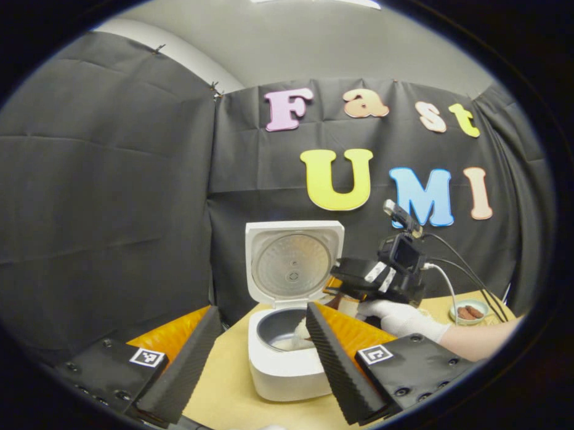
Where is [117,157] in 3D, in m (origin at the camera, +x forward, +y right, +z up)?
(0.508, -0.629, 0.261)

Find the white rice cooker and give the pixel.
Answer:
(284, 369)

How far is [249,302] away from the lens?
102.8cm

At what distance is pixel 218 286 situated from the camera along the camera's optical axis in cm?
106.8

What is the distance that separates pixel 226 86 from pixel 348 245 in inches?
106.77

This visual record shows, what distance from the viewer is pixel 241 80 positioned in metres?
2.374

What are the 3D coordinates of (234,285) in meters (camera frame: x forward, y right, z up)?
(1.041, -0.292, -0.468)

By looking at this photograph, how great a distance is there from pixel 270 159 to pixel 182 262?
2.475 feet

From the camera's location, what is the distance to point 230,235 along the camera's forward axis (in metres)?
1.035

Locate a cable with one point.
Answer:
[457,265]

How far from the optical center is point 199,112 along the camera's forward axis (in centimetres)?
96.2

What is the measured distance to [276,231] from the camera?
18.61 inches

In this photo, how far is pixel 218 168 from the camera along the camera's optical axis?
1.063 meters

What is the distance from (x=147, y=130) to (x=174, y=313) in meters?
0.981

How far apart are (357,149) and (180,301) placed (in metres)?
1.225

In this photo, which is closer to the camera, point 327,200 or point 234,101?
point 327,200

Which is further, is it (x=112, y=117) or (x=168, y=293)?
(x=168, y=293)

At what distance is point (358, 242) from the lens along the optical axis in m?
0.914

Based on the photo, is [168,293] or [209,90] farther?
[209,90]
